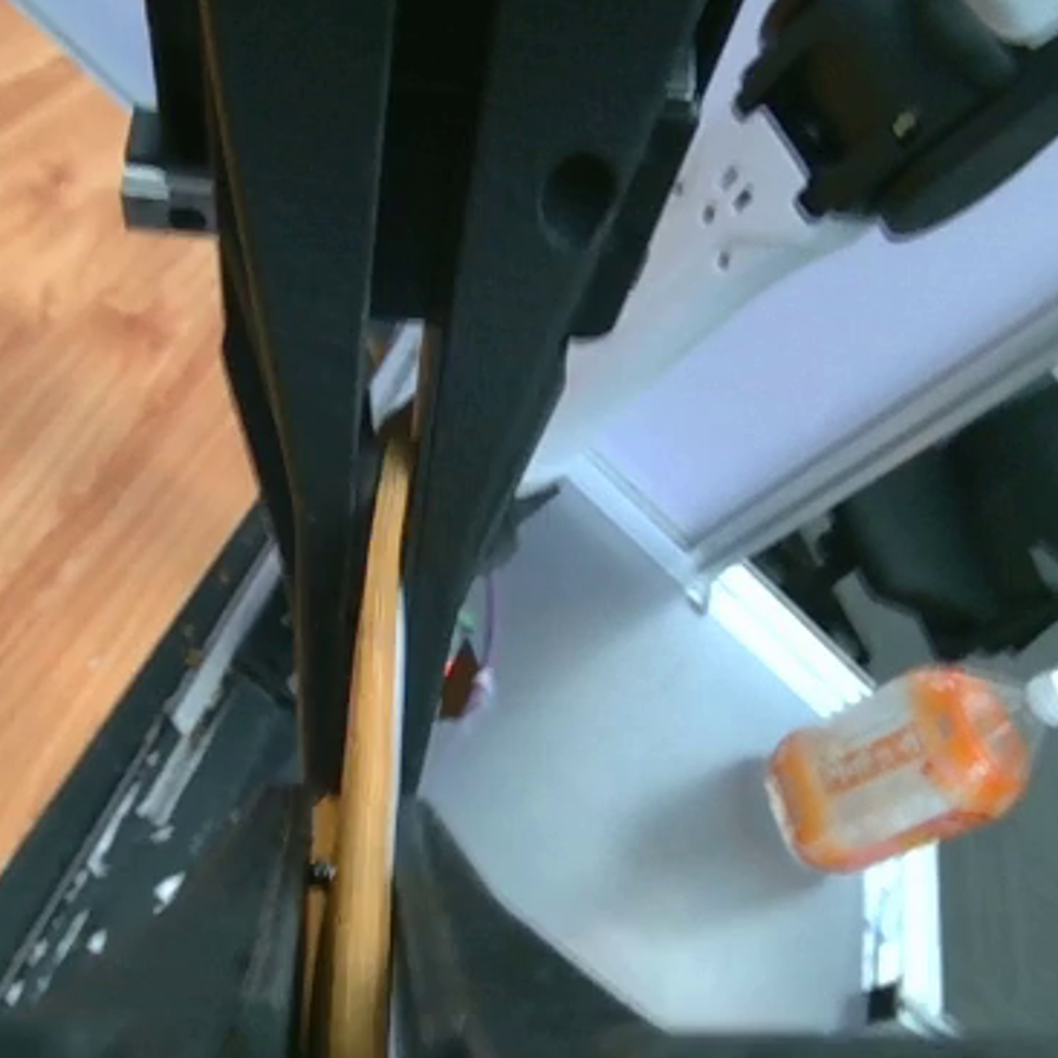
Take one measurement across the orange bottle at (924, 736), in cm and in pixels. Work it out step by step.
Real size ≈ 10.4 cm
Endpoints: (903, 678), (961, 832)
Apparent size = √((961 − 903)² + (832 − 678)²) = 165 px
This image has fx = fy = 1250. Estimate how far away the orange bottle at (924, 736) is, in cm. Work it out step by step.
Depth = focal length × real size / apparent size = 1250 × 10.4 / 165 = 78.8 cm
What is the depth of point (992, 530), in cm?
249.2
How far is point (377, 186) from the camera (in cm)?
12.6
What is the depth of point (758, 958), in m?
0.792
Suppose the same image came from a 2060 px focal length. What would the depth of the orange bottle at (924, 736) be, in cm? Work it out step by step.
Depth = focal length × real size / apparent size = 2060 × 10.4 / 165 = 129.8 cm
